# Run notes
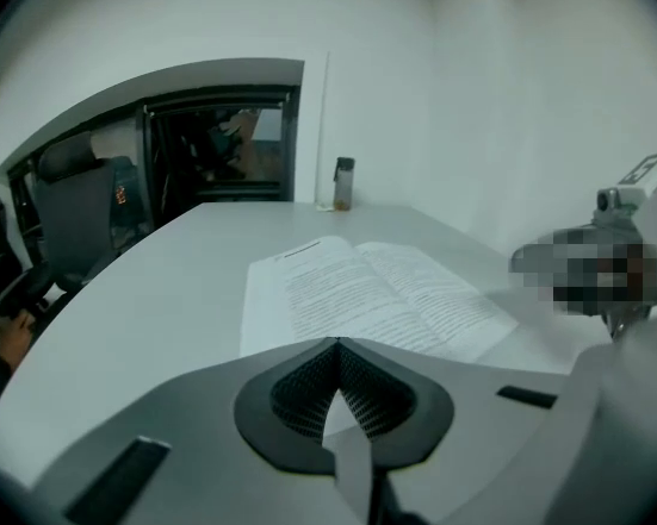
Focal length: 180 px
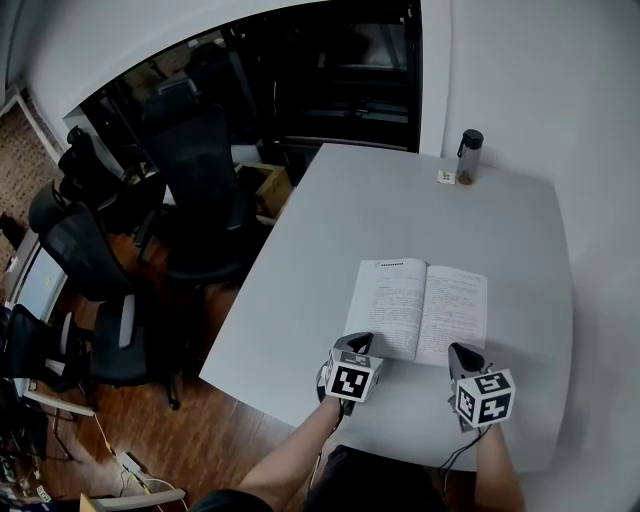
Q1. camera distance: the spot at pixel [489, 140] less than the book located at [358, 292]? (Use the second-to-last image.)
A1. No.

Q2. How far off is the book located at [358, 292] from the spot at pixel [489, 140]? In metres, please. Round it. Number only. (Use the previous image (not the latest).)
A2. 0.71

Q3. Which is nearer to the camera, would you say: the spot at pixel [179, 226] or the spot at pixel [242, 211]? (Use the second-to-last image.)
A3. spot at pixel [179, 226]

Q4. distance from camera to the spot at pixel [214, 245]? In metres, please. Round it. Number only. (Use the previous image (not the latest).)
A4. 0.34

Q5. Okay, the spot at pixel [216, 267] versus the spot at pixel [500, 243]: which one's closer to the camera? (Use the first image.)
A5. spot at pixel [216, 267]

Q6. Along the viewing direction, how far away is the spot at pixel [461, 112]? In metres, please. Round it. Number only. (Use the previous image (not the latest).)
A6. 0.47

